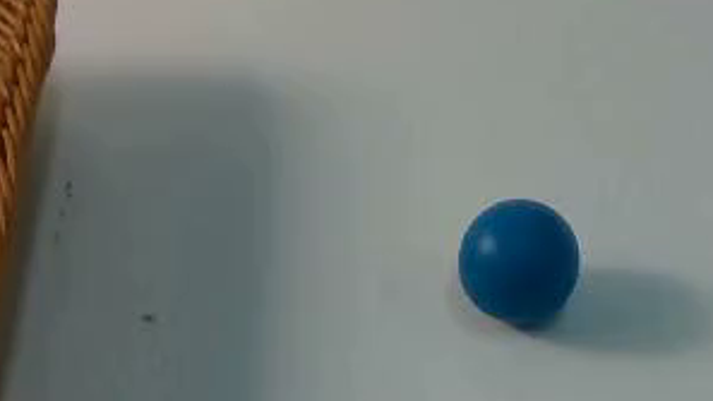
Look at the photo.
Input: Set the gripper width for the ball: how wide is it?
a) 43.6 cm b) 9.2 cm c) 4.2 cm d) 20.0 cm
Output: c)
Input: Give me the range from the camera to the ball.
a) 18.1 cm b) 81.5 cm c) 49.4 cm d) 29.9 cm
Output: c)
